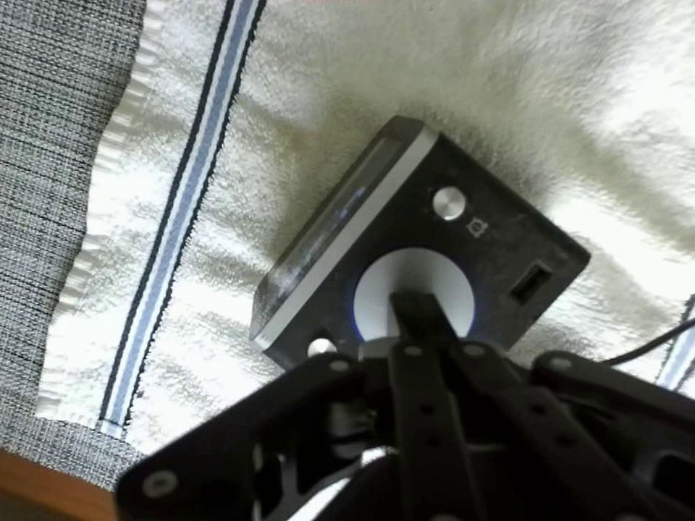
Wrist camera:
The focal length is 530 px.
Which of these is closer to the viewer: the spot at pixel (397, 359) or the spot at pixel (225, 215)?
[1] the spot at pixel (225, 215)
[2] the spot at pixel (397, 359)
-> [2]
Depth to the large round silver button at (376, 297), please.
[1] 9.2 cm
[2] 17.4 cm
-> [2]
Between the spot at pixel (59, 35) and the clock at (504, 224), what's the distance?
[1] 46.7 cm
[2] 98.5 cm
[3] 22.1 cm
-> [3]
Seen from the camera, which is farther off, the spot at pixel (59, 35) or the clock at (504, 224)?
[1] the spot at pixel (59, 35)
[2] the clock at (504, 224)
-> [1]
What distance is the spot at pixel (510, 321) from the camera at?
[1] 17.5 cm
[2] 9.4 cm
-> [1]
